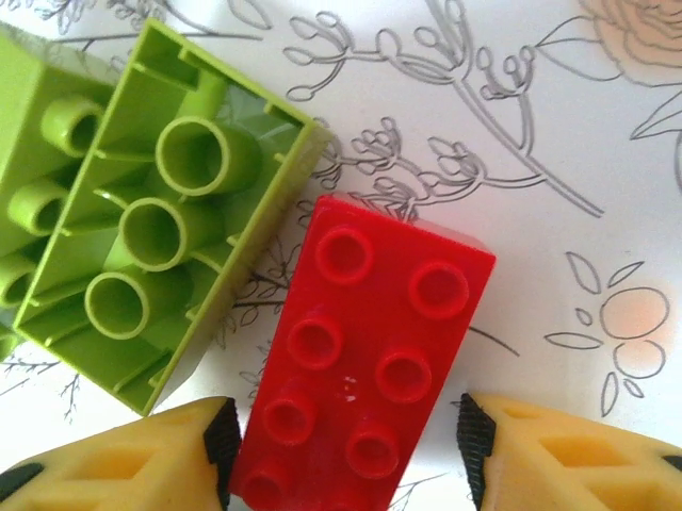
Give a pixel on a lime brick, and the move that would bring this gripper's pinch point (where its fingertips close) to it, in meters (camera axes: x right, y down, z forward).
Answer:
(160,213), offset (-0.036, -0.044, -0.015)

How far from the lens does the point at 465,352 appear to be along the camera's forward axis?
0.297ft

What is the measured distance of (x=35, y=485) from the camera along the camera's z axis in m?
0.06

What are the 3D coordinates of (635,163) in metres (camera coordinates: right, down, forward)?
(0.056, -0.018, 0.079)

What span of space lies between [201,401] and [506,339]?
0.215 ft

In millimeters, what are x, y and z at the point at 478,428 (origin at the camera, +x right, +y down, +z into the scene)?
(27, 34, 81)

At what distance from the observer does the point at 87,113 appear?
6.7 centimetres

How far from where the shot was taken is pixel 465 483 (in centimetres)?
9.6

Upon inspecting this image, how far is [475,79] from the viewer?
0.08 metres

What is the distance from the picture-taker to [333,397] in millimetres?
75

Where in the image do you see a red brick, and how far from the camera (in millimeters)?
(368, 351), 73 millimeters

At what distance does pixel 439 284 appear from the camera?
2.72 inches

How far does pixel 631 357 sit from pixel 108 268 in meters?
0.11

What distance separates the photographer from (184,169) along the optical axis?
75mm

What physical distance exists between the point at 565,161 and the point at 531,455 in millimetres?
54
